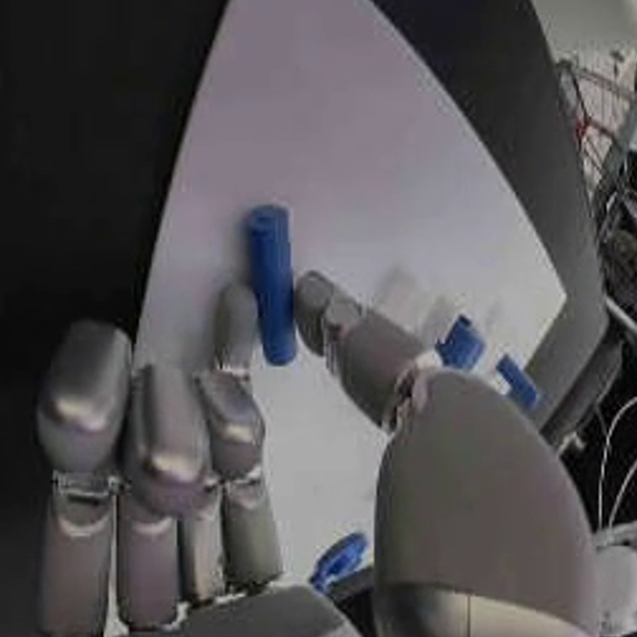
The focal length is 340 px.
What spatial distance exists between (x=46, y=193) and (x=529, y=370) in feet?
1.473

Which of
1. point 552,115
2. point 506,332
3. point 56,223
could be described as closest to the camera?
point 56,223

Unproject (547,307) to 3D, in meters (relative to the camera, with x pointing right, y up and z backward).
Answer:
(0.229, 0.017, -0.303)

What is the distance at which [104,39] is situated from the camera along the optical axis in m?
0.074

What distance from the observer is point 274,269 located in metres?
0.120

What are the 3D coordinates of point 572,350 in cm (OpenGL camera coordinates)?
(40.5, -2.4, -46.2)

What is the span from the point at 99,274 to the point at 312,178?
0.080 meters

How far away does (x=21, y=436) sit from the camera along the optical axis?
0.104 m

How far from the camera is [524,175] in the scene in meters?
0.192

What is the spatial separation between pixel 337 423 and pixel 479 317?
4.70 inches

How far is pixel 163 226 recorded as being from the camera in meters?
0.102

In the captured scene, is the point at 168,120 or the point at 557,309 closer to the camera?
the point at 168,120

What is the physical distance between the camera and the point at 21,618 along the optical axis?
0.466 ft

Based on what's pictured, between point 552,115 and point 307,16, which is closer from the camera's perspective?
point 307,16

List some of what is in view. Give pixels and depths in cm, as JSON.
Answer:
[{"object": "cylinder", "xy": [271, 281], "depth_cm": 12.4}]

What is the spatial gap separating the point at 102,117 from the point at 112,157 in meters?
0.011

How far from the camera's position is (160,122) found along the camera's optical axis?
0.093m

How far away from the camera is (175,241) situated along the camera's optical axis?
10.7cm
